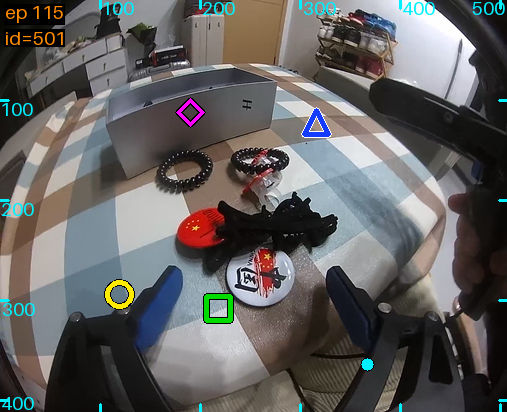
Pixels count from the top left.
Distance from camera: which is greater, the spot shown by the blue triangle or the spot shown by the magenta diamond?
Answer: spot shown by the blue triangle
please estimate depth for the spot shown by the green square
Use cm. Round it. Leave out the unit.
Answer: 11
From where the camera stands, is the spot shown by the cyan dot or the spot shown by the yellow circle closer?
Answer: spot shown by the cyan dot
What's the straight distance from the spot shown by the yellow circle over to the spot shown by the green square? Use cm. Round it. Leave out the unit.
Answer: 7
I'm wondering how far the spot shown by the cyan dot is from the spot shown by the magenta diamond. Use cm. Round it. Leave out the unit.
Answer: 21
